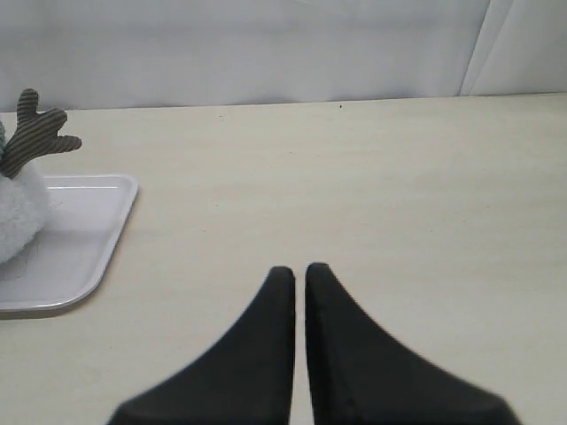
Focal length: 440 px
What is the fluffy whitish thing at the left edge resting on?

a pale tray

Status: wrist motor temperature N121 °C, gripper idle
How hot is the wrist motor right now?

The wrist motor is at N121 °C.

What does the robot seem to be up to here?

It seems to be working at a table with a fuzzy toy-like object and a tray, though nothing is held in the gripper yet.

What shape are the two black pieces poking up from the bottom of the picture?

long and narrow, flaring at the base

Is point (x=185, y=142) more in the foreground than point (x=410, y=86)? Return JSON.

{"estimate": true}

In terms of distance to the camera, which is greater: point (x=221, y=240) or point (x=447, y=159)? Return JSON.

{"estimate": "point (x=447, y=159)"}

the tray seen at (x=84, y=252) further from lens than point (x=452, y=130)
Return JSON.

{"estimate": false}

